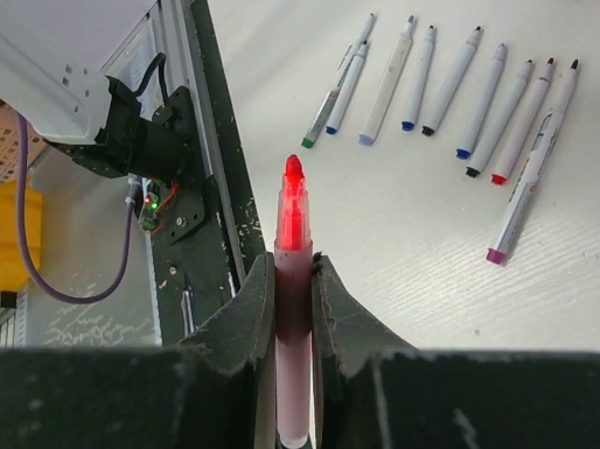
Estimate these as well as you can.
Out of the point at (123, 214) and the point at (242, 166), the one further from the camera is the point at (123, 214).
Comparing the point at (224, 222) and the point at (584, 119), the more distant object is the point at (224, 222).
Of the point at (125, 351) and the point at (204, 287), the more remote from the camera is the point at (204, 287).
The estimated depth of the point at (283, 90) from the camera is 45.2 centimetres.
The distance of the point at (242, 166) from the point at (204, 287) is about 13.0 centimetres.
